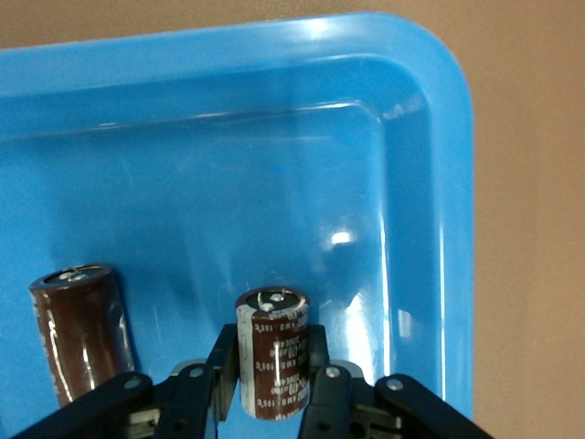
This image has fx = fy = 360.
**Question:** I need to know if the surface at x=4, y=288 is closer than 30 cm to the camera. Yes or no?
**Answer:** Yes.

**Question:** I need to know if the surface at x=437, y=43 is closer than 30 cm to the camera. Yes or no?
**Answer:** Yes.

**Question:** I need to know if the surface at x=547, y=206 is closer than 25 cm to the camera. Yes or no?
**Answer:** Yes.

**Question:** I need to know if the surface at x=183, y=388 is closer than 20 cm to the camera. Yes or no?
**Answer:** Yes.

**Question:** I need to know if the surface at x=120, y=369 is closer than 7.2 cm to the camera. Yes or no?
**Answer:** No.

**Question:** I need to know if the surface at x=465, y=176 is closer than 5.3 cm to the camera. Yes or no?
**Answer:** No.

